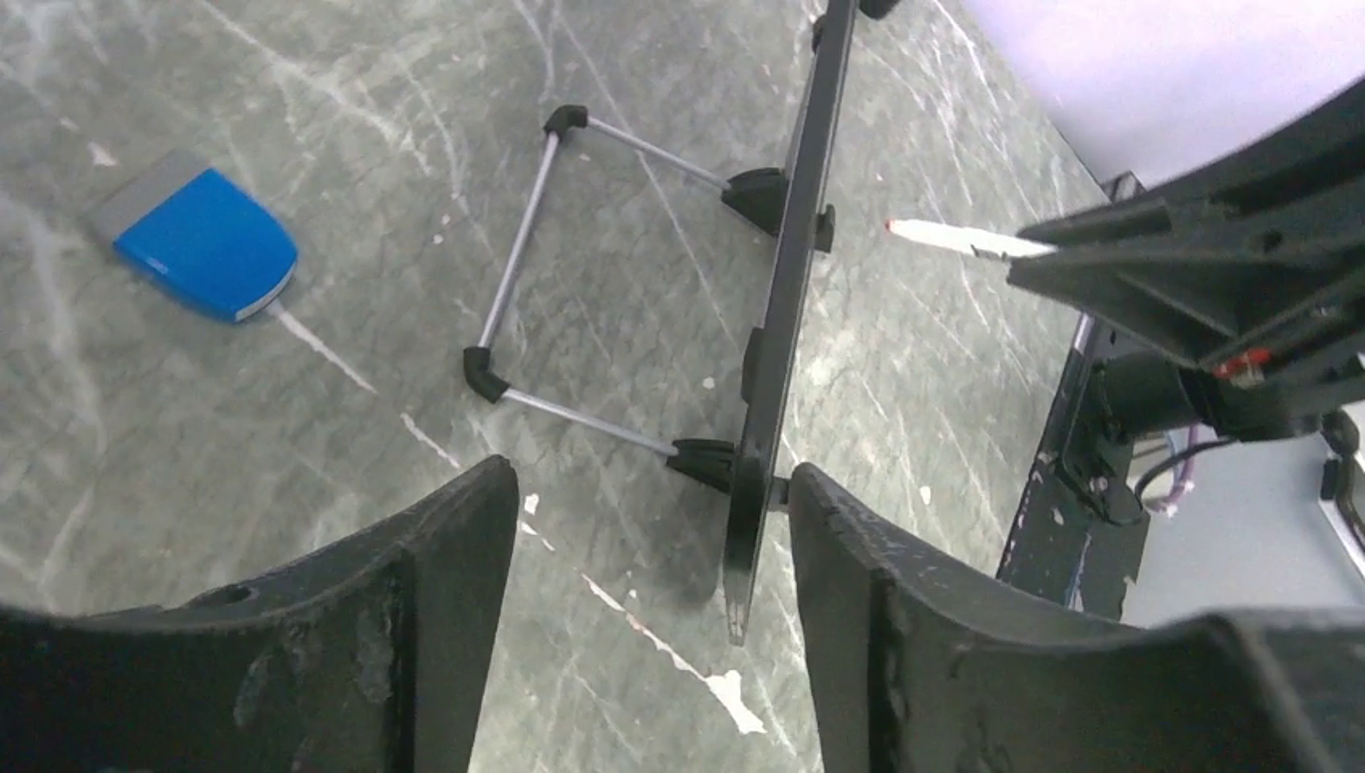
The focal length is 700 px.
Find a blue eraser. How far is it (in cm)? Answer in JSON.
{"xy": [182, 224], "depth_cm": 23.5}
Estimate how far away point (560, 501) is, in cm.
29.9
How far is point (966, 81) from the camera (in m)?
0.573
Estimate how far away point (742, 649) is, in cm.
32.7
